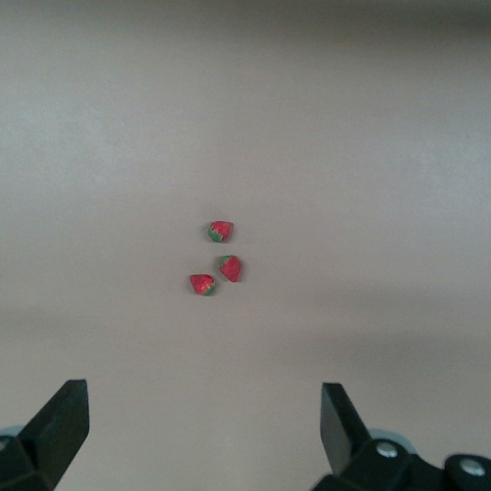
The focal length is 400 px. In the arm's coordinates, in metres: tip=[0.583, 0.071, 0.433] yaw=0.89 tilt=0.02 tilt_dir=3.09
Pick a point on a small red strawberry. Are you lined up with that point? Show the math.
Small red strawberry: at (228, 265)
Spot straight below the gripper: (228, 258)
Offset right in the picture: about 0.000 m
Offset up in the picture: about -0.010 m
Picture right, in the arm's axes = (cos(yaw), sin(yaw)) = (cos(0.89), sin(0.89)) = (0.629, 0.777)
Picture up, in the arm's axes = (-sin(yaw), cos(yaw)) = (-0.777, 0.629)
Move = offset right * picture right + offset up * picture up = 0.000 * (0.629, 0.777) + (-0.010) * (-0.777, 0.629) = (0.008, -0.006) m
Target = tip + move = (0.583, 0.071) + (0.008, -0.006) = (0.591, 0.065) m
Length of the move = sqrt(0.008^2 + (-0.006)^2) = 0.010 m
Lined up (within 0.02 m)? 0.010 < 0.02, so yes
